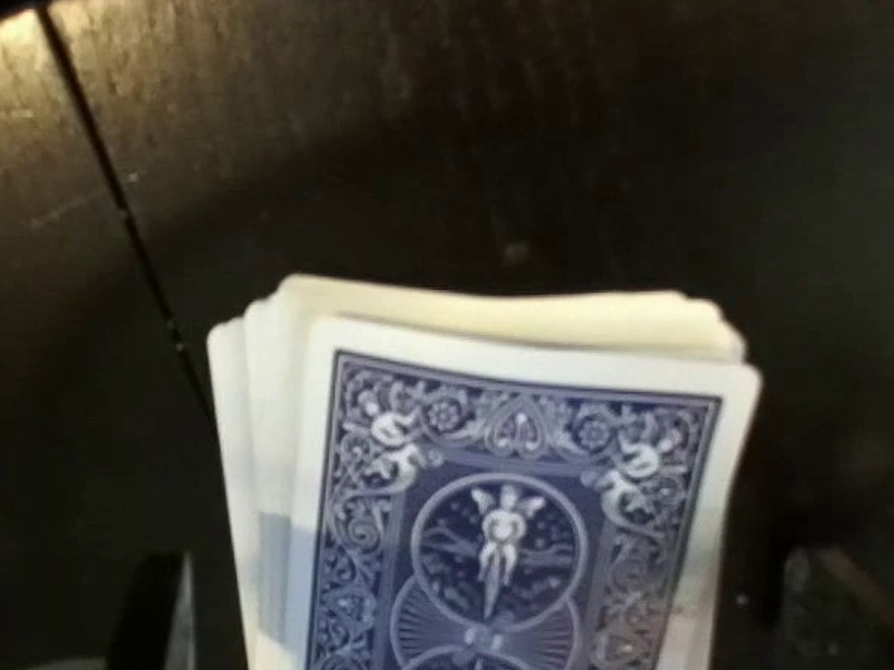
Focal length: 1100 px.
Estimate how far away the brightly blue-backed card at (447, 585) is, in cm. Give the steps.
Real span ≈ 6.6 cm
Opposite edges: (288, 563), (703, 621)
Apparent span = √((703 − 288)² + (621 − 563)²) = 419 px
Distance from the camera = focal length × real span / apparent span = 1100 × 6.6 / 419 = 17.3 cm
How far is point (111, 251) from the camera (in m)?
0.17
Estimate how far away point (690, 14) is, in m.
0.14
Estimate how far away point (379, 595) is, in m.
0.18
